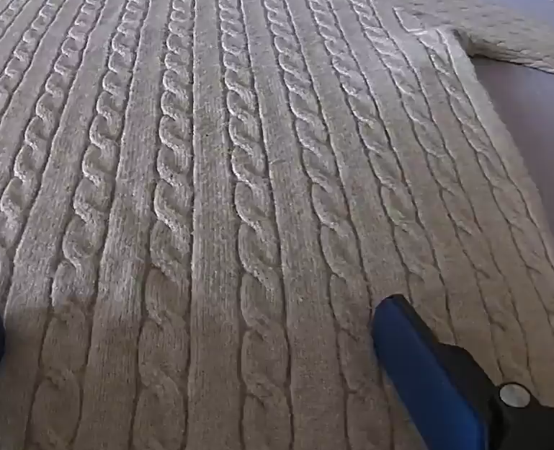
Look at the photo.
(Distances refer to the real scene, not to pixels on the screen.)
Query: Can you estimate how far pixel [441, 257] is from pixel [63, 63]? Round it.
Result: It's about 0.19 metres.
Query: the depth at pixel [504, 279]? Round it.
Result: Roughly 0.15 metres from the viewpoint.
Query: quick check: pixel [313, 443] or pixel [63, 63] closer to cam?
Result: That would be pixel [313, 443].
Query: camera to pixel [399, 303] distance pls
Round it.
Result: Roughly 0.12 metres.
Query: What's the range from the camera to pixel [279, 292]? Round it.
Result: Approximately 0.14 metres.
